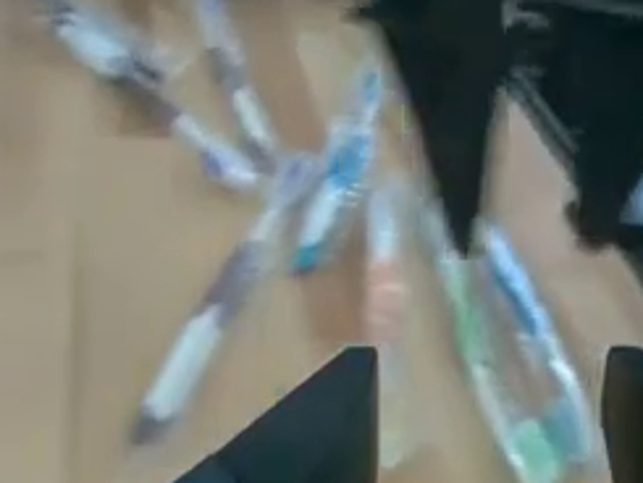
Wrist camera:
**Question:** Are the camera and point (158,395) separated by more than 74 centimetres?
[1] No [2] Yes
**Answer:** [1]

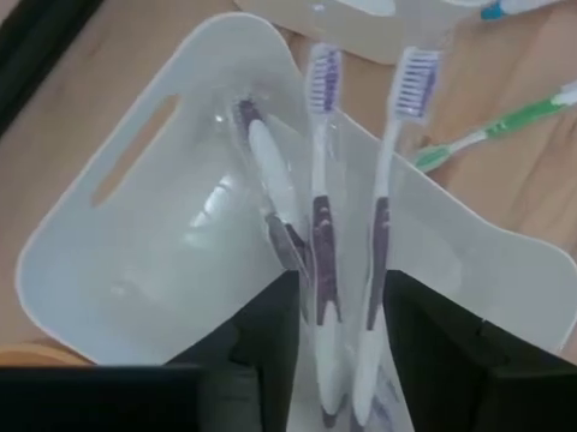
**Question:** Are the camera and point (274,325) separated by more than 9.2 centimetres?
[1] Yes [2] No
**Answer:** [2]

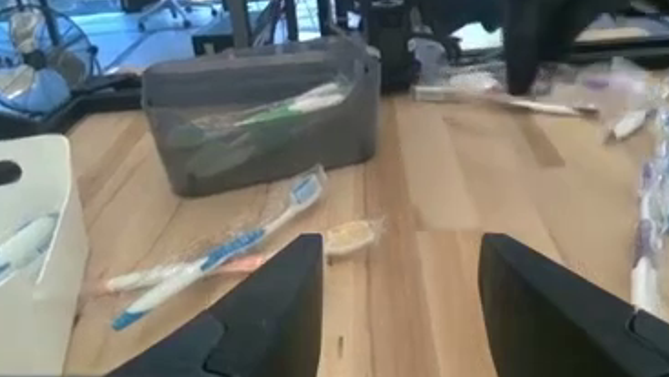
**Question:** Are the camera and point (489,257) separated by more than 24 centimetres?
[1] No [2] Yes
**Answer:** [1]

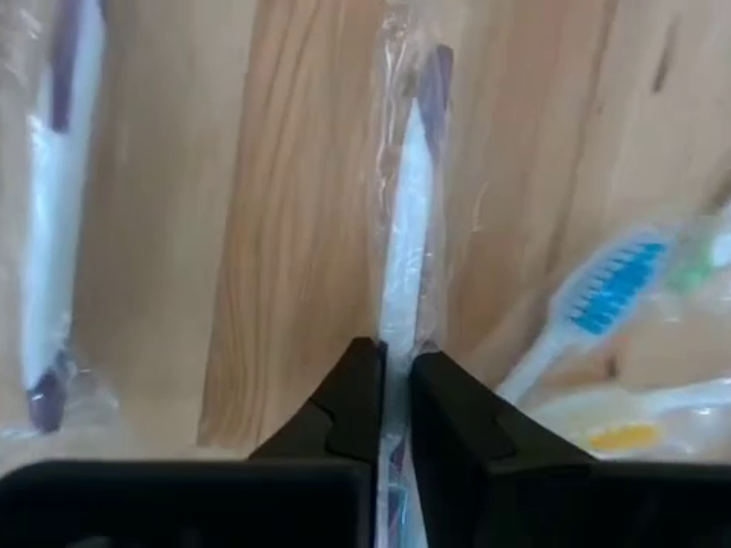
**Question:** Are the camera and point (405,142) separated by more than 5 centimetres?
[1] No [2] Yes
**Answer:** [2]

